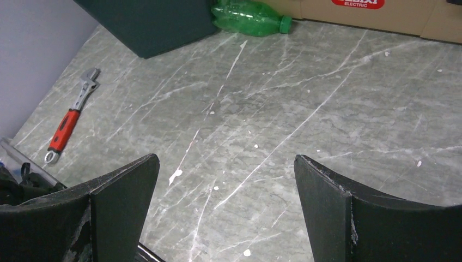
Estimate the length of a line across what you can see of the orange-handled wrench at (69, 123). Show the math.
Real size ≈ 25.0 cm
Opposite edges: (51, 163), (95, 68)
Size in pixels = √((95 − 51)² + (163 − 68)²) = 105 px
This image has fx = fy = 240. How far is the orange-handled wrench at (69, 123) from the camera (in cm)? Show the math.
Distance = focal length × real size / size in pixels = 240 × 25.0 / 105 = 57.1 cm
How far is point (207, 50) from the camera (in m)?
0.52
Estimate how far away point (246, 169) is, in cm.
38.4
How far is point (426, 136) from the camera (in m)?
0.32
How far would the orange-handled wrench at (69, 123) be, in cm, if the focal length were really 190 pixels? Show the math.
Distance = focal length × real size / size in pixels = 190 × 25.0 / 105 = 45.2 cm
